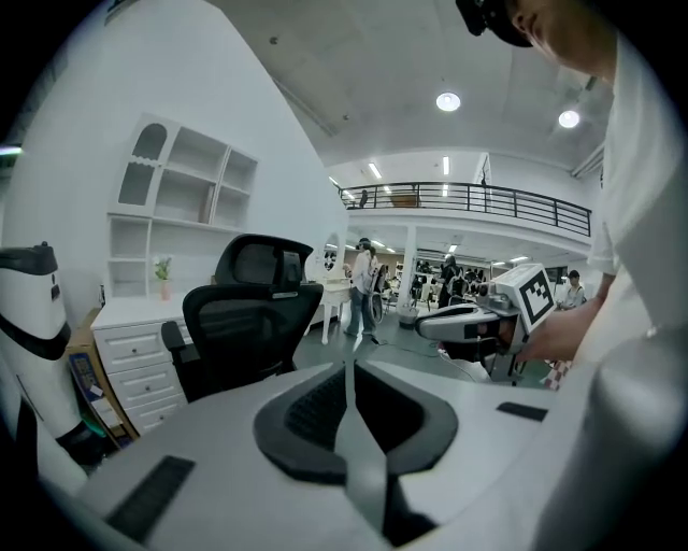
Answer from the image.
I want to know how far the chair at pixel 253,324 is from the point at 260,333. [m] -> My estimate is 0.051 metres.
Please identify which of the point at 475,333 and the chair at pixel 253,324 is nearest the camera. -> I'd say the point at 475,333.
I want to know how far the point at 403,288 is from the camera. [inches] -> Maybe 164.1 inches.
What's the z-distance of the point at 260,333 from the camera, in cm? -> Maybe 48.9 centimetres.
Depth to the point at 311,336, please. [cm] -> 237.0 centimetres from the camera.
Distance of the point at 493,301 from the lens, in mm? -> The camera is 190 millimetres from the point at 493,301.
